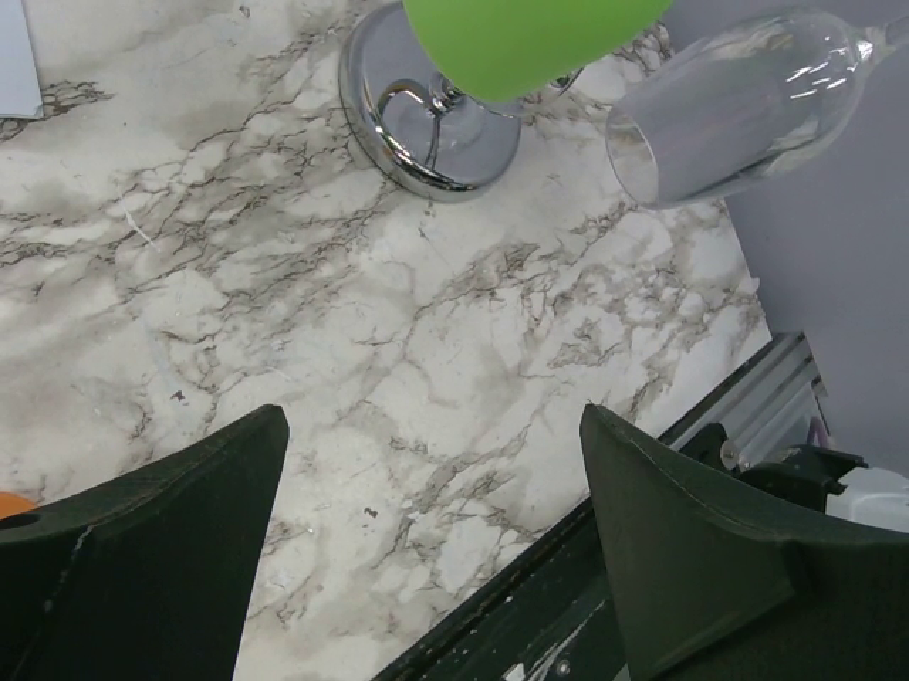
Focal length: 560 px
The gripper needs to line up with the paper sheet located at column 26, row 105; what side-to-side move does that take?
Around 8.4 in left.
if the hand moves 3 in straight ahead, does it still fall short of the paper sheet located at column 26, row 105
yes
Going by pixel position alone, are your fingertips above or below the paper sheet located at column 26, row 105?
The fingertips appear below the paper sheet located at column 26, row 105 in the image.
